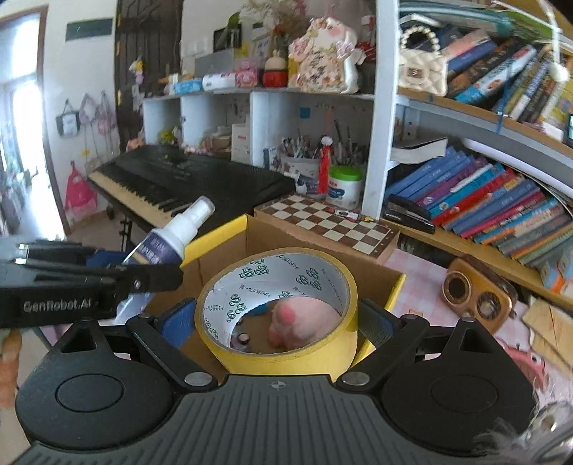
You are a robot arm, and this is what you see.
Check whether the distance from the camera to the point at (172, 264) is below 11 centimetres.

no

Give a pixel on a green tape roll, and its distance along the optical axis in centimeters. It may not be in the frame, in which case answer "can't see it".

can't see it

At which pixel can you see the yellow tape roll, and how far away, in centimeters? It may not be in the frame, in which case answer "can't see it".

(277, 307), 29.2 centimetres

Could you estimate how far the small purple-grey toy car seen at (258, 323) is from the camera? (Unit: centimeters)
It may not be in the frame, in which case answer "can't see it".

can't see it

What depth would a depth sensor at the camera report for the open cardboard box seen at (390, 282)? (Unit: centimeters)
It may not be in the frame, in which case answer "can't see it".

28.2 centimetres

